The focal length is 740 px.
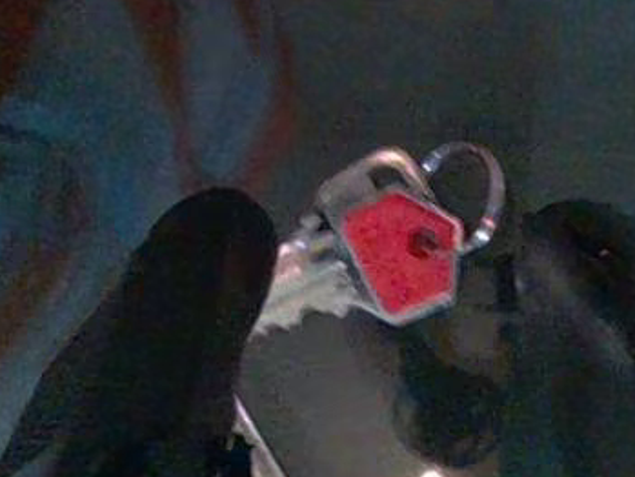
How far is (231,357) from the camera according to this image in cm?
8.1

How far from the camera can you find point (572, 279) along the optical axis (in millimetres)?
84

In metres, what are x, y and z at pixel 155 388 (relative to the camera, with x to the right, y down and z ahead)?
(-0.015, 0.014, 0.069)

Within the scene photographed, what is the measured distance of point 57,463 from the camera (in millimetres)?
64

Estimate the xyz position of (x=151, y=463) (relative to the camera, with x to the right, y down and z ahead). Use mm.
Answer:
(-14, 19, 64)

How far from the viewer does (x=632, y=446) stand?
7.0 cm

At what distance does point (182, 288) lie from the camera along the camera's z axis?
0.075 m

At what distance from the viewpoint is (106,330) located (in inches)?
2.91

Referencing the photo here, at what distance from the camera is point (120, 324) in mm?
73

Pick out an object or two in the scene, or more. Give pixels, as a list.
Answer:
- keys (392, 246)

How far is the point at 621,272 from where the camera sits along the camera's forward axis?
79mm
